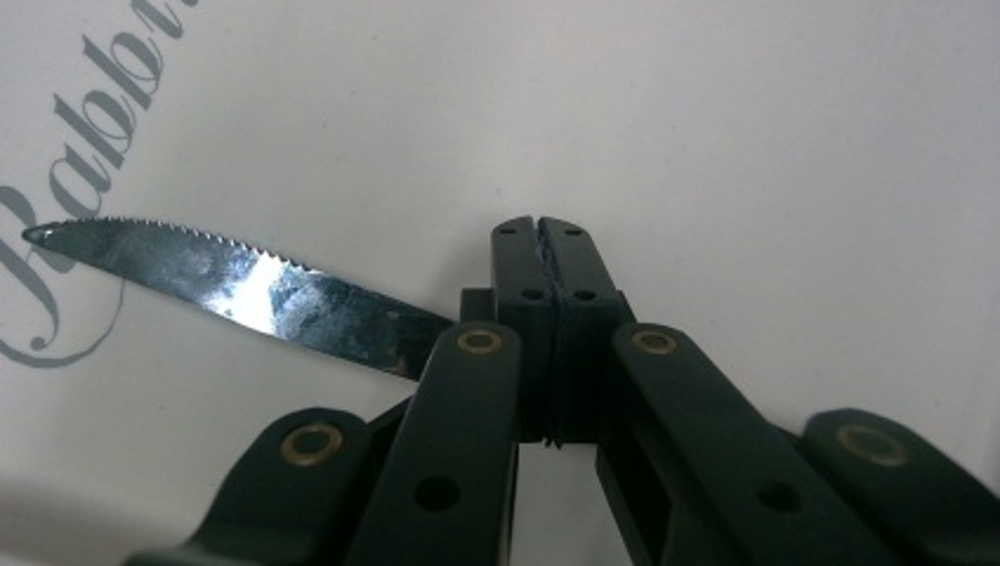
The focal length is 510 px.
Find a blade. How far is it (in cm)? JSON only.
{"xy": [279, 298], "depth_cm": 10.5}
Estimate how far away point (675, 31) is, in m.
0.12
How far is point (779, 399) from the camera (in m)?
0.11
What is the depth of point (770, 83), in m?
0.12
